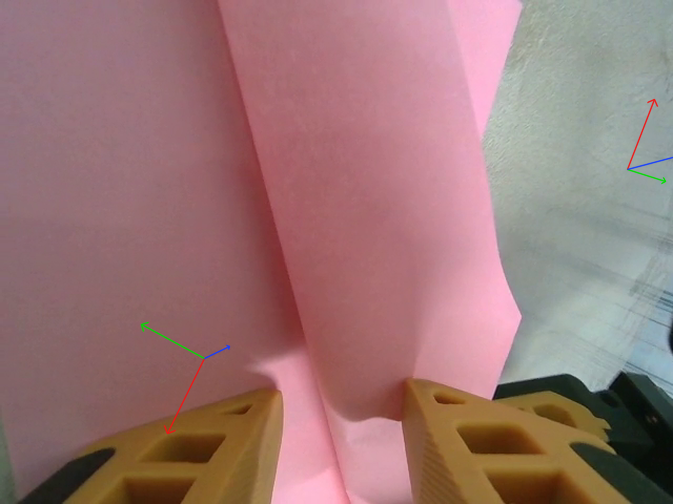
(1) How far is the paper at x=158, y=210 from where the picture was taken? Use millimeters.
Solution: 59 mm
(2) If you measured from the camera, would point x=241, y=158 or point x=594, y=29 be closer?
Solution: point x=241, y=158
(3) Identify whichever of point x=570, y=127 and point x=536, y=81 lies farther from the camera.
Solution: point x=570, y=127
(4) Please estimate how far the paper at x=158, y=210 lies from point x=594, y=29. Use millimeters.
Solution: 138 mm
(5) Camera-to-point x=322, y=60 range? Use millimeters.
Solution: 63 mm
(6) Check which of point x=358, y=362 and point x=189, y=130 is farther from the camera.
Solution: point x=358, y=362
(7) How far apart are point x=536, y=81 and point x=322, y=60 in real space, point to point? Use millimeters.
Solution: 79 mm
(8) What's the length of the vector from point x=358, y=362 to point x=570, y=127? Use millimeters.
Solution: 113 mm
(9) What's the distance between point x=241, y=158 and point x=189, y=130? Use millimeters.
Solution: 9 mm
